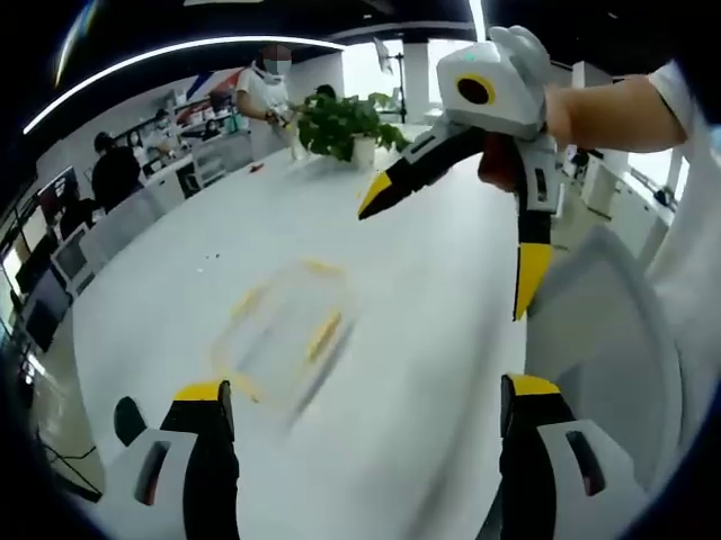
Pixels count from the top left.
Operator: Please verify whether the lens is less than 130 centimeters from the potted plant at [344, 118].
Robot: Yep.
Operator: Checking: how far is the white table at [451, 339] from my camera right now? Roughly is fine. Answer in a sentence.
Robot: Seen from the camera, the white table at [451, 339] lies at a depth of 29 centimeters.
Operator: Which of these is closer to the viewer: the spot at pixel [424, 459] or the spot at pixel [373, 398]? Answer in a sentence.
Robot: Of the spot at pixel [424, 459] and the spot at pixel [373, 398], nearest the camera position is the spot at pixel [424, 459].
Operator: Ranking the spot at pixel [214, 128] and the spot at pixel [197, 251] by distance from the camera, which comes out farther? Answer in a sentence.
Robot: When the spot at pixel [214, 128] and the spot at pixel [197, 251] are compared by camera distance, the farther is the spot at pixel [214, 128].
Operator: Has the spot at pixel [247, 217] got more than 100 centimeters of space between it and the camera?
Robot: Nope.
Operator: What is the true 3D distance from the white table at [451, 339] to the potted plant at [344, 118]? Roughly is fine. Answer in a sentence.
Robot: The white table at [451, 339] and the potted plant at [344, 118] sit about 68 centimeters from each other.
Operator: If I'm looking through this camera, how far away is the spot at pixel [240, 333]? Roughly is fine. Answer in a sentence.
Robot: The distance between the lens and the spot at pixel [240, 333] is 30 centimeters.
